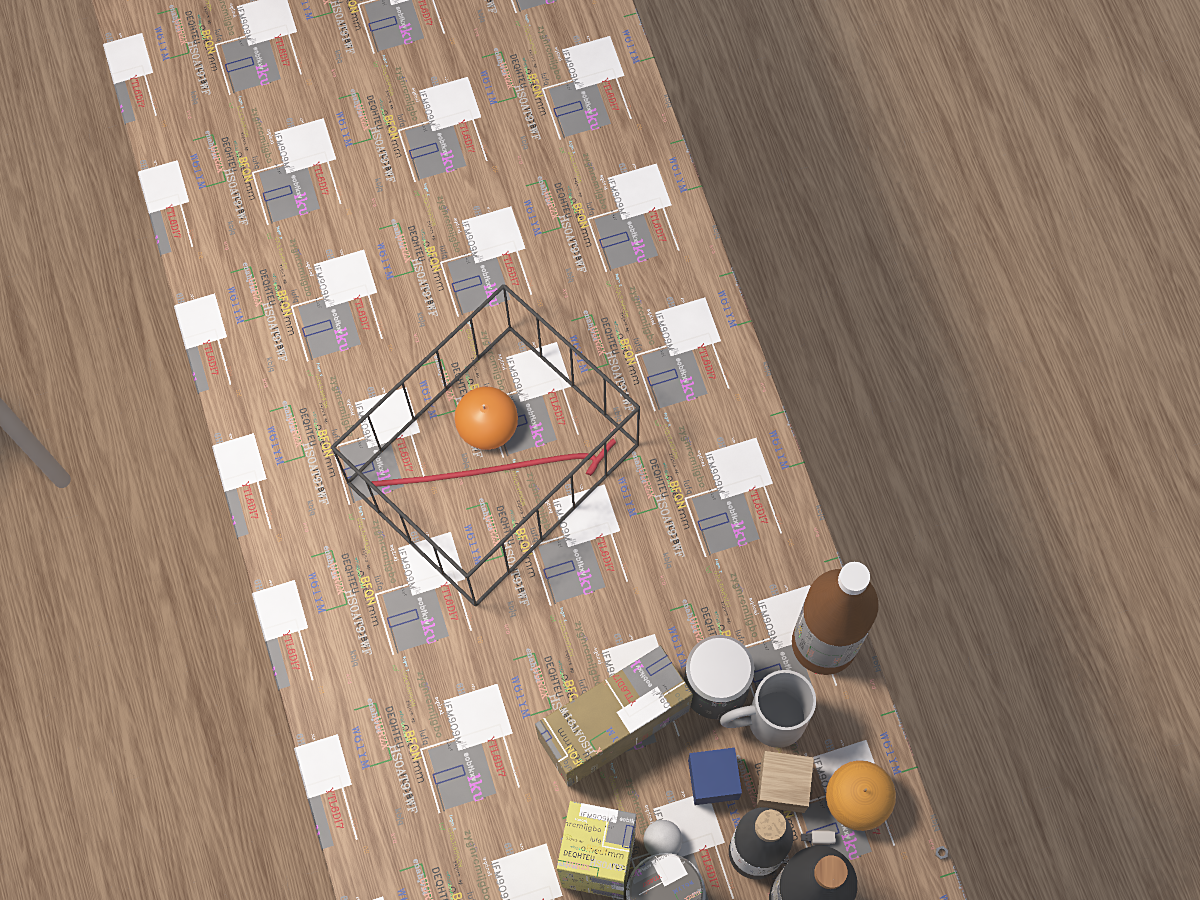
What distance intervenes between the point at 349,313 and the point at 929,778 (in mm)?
1254

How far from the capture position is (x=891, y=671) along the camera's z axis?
3094 mm

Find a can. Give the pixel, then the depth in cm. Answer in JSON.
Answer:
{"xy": [718, 675], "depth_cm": 211.6}

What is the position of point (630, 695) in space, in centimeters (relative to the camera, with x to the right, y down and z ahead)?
(3.3, 26.6, 212.1)

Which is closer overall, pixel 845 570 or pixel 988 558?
pixel 845 570

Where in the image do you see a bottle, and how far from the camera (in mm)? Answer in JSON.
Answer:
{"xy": [816, 876], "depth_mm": 1864}

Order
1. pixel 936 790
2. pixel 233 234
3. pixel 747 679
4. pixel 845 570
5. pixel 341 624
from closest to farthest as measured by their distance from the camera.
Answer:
pixel 845 570, pixel 747 679, pixel 341 624, pixel 233 234, pixel 936 790

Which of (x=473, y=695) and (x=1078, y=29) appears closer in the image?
(x=473, y=695)

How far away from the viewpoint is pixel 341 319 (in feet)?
7.77

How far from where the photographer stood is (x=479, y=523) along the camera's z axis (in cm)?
228.6

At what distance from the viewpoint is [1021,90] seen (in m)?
3.41

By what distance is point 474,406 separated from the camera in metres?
2.26

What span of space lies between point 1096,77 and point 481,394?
1636 millimetres

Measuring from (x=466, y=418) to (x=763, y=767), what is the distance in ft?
1.71

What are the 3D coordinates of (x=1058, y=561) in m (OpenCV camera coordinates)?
(0.737, 0.179, 3.147)

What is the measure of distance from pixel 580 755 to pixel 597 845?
0.468ft

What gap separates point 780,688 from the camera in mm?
2195

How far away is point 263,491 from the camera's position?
2301 mm

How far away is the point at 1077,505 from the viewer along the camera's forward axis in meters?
3.18
